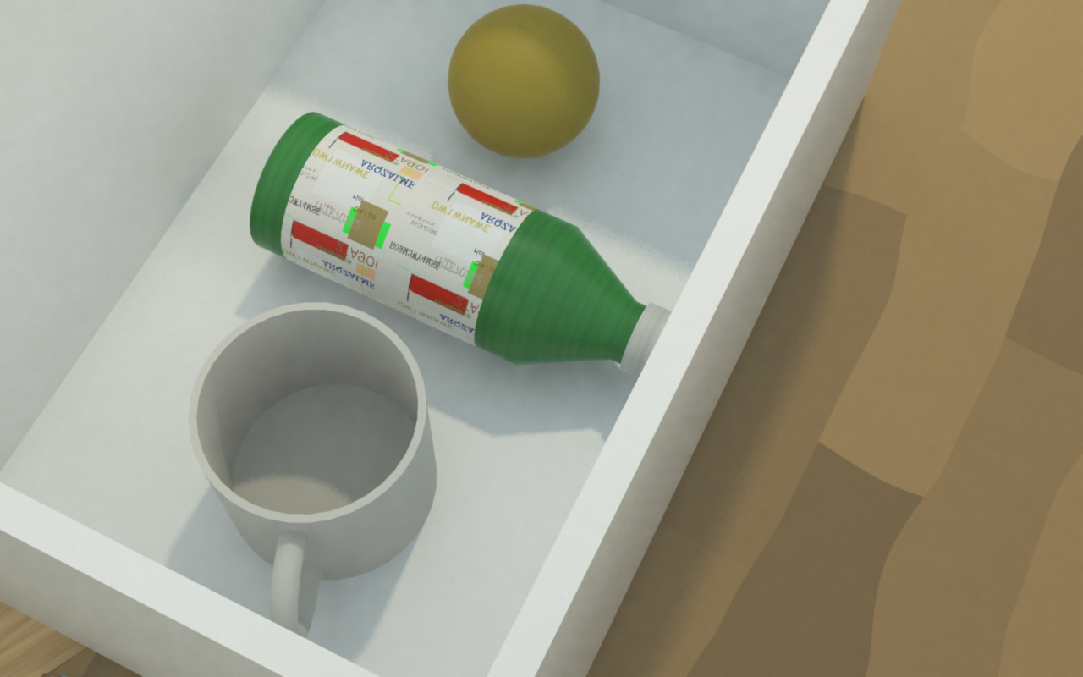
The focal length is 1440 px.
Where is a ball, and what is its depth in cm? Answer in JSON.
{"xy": [524, 81], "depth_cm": 60.1}
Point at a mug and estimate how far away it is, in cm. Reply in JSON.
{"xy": [316, 446], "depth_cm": 59.2}
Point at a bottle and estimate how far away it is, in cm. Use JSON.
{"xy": [446, 250], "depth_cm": 56.9}
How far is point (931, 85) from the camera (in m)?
0.681
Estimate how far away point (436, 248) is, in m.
0.569
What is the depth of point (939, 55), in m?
0.688
